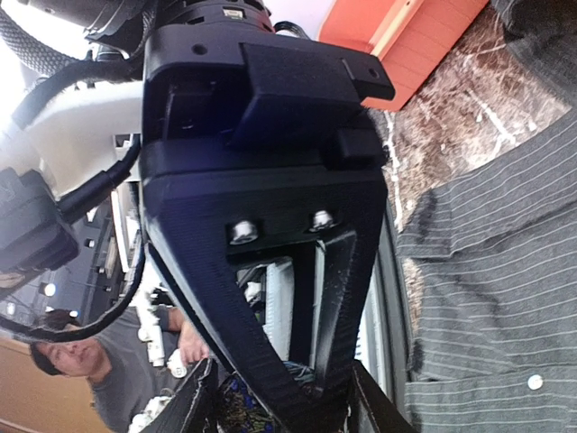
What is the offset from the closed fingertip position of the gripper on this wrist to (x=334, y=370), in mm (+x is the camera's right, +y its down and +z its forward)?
(16, -6, -10)

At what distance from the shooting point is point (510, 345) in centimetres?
19.0

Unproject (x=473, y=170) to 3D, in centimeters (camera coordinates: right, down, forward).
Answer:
(19.9, -4.7, 27.4)

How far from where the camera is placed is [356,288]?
85 mm

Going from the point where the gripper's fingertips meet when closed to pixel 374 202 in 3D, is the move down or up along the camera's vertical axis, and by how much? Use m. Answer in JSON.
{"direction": "up", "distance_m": 0.056}

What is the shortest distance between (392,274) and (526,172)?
211mm

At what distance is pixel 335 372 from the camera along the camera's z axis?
83mm

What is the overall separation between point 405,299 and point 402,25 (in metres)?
0.31

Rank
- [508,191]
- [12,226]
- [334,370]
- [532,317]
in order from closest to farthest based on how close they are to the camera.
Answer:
[12,226] < [334,370] < [532,317] < [508,191]

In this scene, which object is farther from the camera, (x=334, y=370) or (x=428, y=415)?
(x=428, y=415)

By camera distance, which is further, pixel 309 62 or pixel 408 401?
pixel 408 401

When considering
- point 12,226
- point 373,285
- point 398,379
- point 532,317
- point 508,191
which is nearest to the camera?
point 12,226

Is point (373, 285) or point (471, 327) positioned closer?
point (471, 327)

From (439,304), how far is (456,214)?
0.10 meters

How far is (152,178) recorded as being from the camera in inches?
2.62

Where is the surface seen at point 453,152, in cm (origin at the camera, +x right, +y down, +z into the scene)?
(19.7, -7.3, 30.8)

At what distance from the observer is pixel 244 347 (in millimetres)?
72

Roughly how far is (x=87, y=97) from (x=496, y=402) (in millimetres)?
324

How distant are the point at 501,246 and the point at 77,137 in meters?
0.30

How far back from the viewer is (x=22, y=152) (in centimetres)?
6.4

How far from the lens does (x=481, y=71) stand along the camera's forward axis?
0.894 ft

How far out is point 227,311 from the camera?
70mm

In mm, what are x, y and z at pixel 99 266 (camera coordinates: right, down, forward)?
(-2833, 775, 4244)

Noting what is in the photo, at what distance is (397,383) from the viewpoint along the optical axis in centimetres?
31.1

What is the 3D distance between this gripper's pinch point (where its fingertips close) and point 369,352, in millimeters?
331

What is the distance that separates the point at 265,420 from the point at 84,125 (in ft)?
0.34

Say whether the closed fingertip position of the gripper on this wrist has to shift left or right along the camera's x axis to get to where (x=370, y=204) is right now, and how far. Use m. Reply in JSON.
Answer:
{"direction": "right", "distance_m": 0.026}
